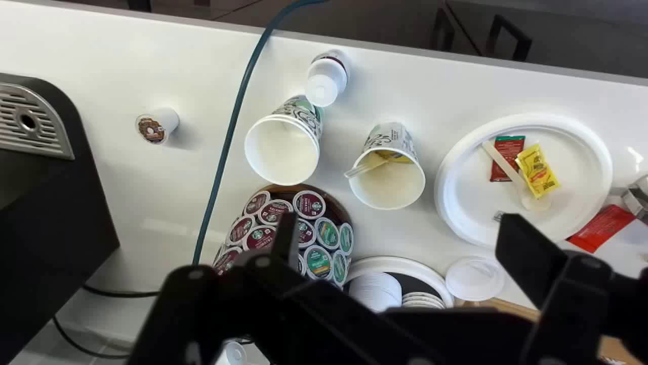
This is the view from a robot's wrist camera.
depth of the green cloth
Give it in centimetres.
I can't tell, because I don't see any green cloth.

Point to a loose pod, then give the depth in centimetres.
column 157, row 126, 52.3 centimetres

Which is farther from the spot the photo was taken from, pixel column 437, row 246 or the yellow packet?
Of pixel column 437, row 246 and the yellow packet, the more remote from the camera is pixel column 437, row 246.

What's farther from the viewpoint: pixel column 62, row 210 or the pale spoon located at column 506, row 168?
For pixel column 62, row 210 versus the pale spoon located at column 506, row 168, the deeper object is pixel column 62, row 210.

